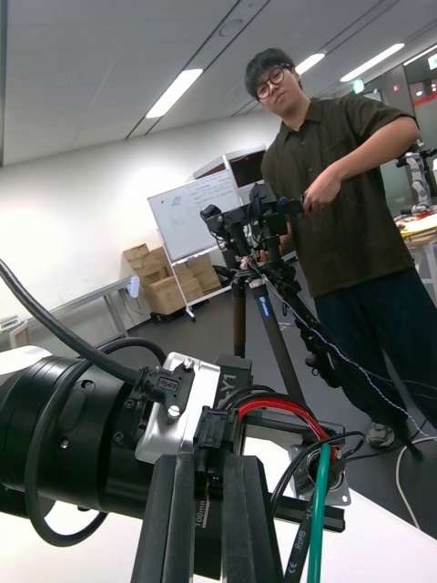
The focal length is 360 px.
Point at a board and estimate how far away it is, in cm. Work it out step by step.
Pixel: (177, 217)
Endpoints: (187, 183), (211, 246)
Apparent size = sqrt((211 - 187)^2 + (246 - 183)^2) = 67 px
Physical size ≈ 84.6 cm
Depth = focal length * physical size / apparent size = 360 * 84.6 / 67 = 454.6 cm
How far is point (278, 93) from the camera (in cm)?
126.5
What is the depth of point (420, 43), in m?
4.717
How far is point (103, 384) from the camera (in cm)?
20.2
